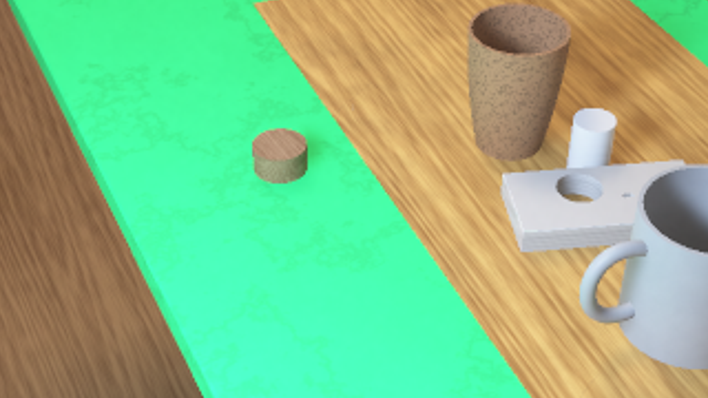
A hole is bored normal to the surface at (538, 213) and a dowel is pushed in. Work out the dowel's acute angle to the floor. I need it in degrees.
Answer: Approx. 90°
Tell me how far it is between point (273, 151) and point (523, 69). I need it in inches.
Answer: Approx. 7.2 in
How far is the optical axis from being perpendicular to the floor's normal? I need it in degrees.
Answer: Approx. 38°
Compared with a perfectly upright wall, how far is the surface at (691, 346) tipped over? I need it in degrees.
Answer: Approx. 0°
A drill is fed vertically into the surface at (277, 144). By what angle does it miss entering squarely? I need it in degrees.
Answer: Approx. 0°
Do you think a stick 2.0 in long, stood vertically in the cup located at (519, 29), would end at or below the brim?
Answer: Yes
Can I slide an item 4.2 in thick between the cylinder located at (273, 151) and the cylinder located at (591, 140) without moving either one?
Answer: Yes
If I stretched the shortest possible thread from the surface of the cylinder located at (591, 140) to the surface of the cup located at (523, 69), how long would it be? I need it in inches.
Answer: Approx. 0.7 in
